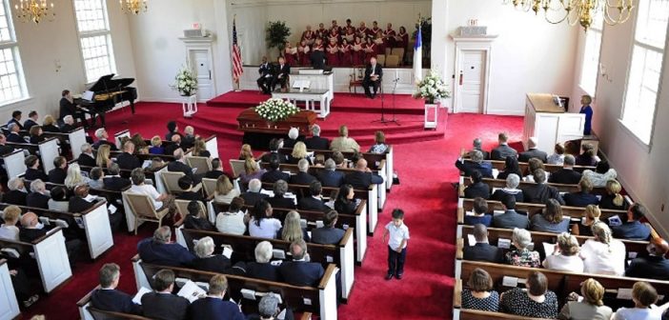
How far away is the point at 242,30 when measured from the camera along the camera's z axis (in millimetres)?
19094

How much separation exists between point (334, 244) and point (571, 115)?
7.54m

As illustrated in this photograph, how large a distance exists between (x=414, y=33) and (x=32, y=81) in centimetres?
1304

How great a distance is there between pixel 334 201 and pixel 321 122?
23.9ft

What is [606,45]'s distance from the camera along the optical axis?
12195 mm

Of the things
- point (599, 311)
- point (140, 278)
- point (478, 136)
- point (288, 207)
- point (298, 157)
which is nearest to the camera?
point (599, 311)

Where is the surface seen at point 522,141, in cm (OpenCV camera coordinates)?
(509, -50, 1382)

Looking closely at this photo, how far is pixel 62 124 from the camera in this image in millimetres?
13898

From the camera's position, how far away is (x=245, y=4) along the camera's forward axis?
19.1 metres

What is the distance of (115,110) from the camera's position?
18906mm

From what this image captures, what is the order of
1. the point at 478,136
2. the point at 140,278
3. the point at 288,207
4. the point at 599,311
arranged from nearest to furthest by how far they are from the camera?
the point at 599,311 → the point at 140,278 → the point at 288,207 → the point at 478,136

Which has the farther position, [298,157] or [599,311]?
[298,157]

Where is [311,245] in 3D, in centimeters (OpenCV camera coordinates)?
(-31, 112, 671)

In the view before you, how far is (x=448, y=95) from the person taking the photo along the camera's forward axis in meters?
14.1

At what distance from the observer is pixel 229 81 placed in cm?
1859

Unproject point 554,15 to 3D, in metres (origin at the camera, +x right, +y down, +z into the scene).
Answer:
(6.67, -4.38, 15.52)

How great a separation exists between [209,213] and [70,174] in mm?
2690

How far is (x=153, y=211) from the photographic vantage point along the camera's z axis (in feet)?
28.5

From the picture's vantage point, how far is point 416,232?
8.84m

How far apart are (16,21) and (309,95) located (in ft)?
28.6

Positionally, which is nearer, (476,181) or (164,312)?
(164,312)

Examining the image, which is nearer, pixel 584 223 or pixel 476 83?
pixel 584 223

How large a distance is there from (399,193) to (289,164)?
7.77 feet
